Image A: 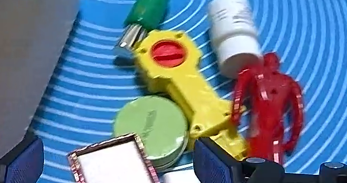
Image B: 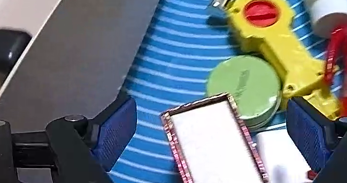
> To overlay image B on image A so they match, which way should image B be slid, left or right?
Left.
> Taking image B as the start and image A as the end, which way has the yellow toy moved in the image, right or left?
Left.
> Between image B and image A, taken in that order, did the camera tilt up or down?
Up.
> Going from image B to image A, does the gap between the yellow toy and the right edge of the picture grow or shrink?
Grow.
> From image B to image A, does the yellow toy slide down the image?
Yes.
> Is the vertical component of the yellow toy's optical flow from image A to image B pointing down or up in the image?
Up.
